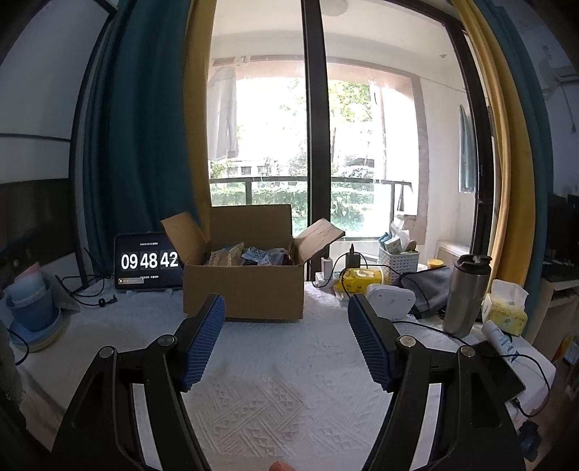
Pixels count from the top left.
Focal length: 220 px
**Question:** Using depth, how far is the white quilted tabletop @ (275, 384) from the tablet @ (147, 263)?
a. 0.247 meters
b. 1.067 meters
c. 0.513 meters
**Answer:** c. 0.513 meters

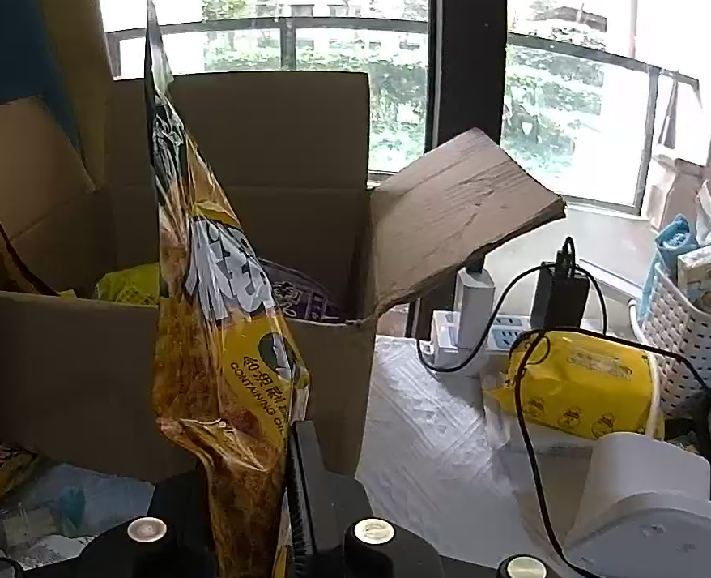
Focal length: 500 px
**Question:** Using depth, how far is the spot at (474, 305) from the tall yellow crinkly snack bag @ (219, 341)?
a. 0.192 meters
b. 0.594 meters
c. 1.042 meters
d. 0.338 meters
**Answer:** d. 0.338 meters

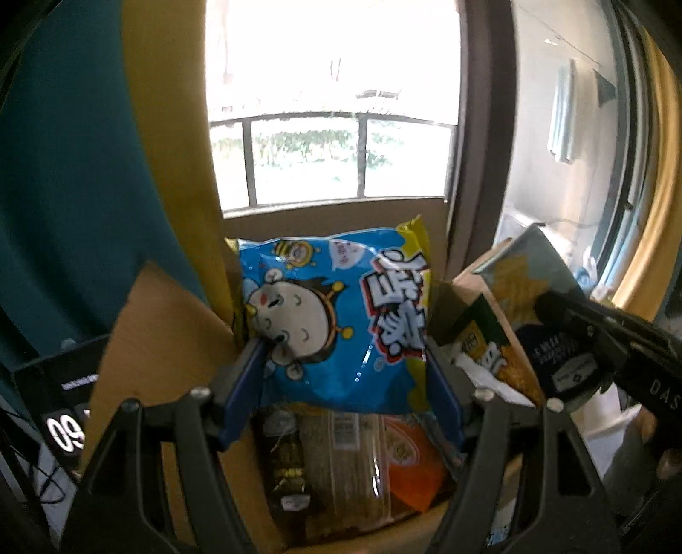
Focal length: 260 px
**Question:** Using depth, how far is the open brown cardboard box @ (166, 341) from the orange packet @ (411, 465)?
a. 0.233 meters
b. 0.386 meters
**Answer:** a. 0.233 meters

